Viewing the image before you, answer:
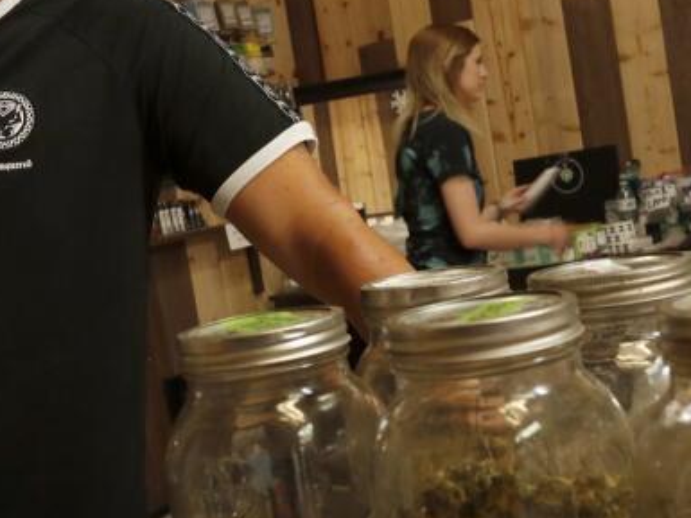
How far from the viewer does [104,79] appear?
4.06 feet

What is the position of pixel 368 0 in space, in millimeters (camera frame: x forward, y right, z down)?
(5186, 95, -1085)

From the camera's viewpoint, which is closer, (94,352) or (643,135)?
(94,352)

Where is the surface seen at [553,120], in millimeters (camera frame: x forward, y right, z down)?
(4865, 820, -543)

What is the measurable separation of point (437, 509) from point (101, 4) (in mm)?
861

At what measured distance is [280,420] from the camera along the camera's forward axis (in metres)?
0.66

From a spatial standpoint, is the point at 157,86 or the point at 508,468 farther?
the point at 157,86

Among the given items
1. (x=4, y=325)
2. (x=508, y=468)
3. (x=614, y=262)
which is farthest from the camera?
(x=4, y=325)

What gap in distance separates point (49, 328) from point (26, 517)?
7.3 inches

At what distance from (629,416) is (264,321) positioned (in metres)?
0.21

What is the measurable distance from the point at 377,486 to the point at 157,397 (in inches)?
135

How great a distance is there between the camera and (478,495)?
1.78ft

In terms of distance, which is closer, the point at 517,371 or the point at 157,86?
the point at 517,371

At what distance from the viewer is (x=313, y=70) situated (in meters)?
5.30

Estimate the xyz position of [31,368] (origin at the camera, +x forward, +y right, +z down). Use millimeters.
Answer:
(1184, -308, 108)

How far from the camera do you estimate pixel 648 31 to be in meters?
4.65

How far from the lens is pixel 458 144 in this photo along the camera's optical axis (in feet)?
12.0

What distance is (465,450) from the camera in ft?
1.81

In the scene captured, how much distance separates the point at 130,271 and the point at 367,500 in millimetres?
672

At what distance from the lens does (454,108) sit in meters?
3.75

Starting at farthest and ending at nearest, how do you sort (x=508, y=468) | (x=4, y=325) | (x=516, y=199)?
(x=516, y=199) > (x=4, y=325) > (x=508, y=468)

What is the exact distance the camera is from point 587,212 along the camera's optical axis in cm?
435

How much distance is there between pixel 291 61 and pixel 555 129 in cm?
118
